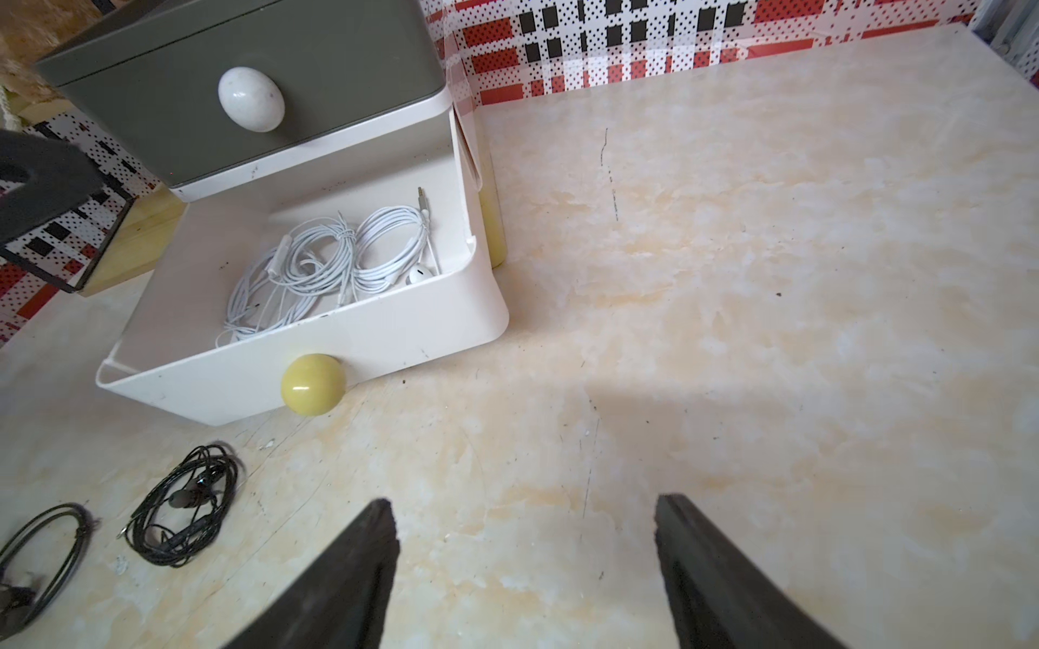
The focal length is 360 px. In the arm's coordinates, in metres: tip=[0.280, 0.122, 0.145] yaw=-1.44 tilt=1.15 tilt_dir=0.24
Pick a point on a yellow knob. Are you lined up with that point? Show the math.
Yellow knob: at (315, 379)
Spot straight below the gripper: (582, 581)
Error right in the image ~ -0.110 m
Error up in the image ~ 0.068 m
Image right, in the arm's axes = (cos(yaw), sin(yaw)) = (cos(-1.44), sin(-1.44)) = (0.130, -0.991)
Image up, in the arm's axes = (-sin(yaw), cos(yaw)) = (0.991, 0.130)
Move = error right * image right + error up * image up = -0.110 * (0.130, -0.991) + 0.068 * (0.991, 0.130) = (0.053, 0.118) m
Goal = tip + move = (0.280, 0.122) + (0.053, 0.118) = (0.333, 0.240) m
Distance to move = sqrt(0.053**2 + 0.118**2) = 0.129 m
Lined up (within 0.02 m)? 0.129 >= 0.02, so no
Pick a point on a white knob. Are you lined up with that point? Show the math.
White knob: at (247, 91)
Spot straight below the gripper: (582, 581)
Error right in the image ~ -0.135 m
Error up in the image ~ 0.182 m
Image right, in the arm's axes = (cos(yaw), sin(yaw)) = (cos(-1.44), sin(-1.44)) = (0.130, -0.991)
Image up, in the arm's axes = (-sin(yaw), cos(yaw)) = (0.991, 0.130)
Move = error right * image right + error up * image up = -0.135 * (0.130, -0.991) + 0.182 * (0.991, 0.130) = (0.163, 0.157) m
Goal = tip + move = (0.280, 0.122) + (0.163, 0.157) = (0.443, 0.279) m
Distance to move = sqrt(0.163**2 + 0.157**2) = 0.226 m
Lined up (within 0.02 m)? 0.226 >= 0.02, so no
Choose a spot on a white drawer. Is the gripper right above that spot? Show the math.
White drawer: at (366, 183)
Spot straight below the gripper: (582, 581)
Error right in the image ~ -0.150 m
Error up in the image ~ 0.258 m
Image right, in the arm's axes = (cos(yaw), sin(yaw)) = (cos(-1.44), sin(-1.44)) = (0.130, -0.991)
Image up, in the arm's axes = (-sin(yaw), cos(yaw)) = (0.991, 0.130)
Move = error right * image right + error up * image up = -0.150 * (0.130, -0.991) + 0.258 * (0.991, 0.130) = (0.236, 0.182) m
Goal = tip + move = (0.280, 0.122) + (0.236, 0.182) = (0.516, 0.304) m
Distance to move = sqrt(0.236**2 + 0.182**2) = 0.298 m
Lined up (within 0.02 m)? 0.298 >= 0.02, so no
